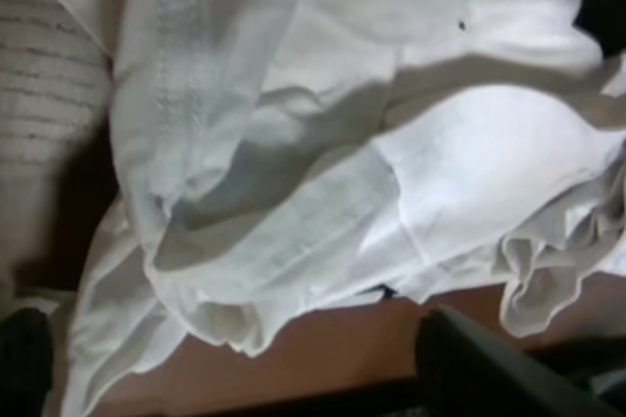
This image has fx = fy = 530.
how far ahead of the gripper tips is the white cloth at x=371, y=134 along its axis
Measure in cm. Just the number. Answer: 7.4
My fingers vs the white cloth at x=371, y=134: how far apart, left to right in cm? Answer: right by 4.1
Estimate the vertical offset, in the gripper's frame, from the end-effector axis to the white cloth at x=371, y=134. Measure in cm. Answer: up by 0.5
